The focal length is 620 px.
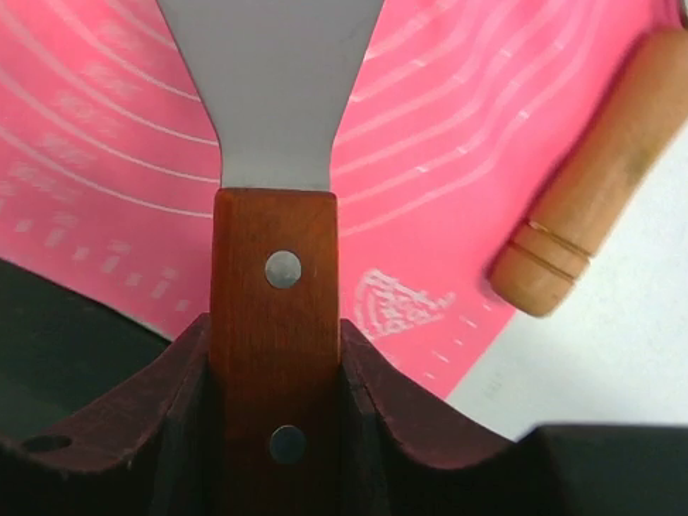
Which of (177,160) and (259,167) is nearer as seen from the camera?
(259,167)

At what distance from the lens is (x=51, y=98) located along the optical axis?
0.544ft

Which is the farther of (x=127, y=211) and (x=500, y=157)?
(x=500, y=157)

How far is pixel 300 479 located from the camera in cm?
10.8

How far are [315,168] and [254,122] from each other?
0.015 metres

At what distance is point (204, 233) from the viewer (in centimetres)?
20.3

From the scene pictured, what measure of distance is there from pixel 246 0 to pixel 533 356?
241mm

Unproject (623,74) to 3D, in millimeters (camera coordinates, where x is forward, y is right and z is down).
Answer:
(244, 106, -70)

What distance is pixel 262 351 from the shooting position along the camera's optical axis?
10.9 centimetres

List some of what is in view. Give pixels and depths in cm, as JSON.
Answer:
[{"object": "spatula", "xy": [273, 269], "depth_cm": 11.2}]

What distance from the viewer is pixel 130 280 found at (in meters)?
0.199

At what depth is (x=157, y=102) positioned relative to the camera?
179mm

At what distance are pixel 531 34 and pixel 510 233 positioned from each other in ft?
0.259

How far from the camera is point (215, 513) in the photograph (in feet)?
0.342

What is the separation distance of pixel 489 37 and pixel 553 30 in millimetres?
26

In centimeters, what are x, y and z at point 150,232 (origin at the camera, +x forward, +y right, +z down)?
(19.5, -6.3, -0.8)

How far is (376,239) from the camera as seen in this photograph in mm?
234

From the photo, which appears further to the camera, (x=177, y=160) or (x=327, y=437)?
(x=177, y=160)
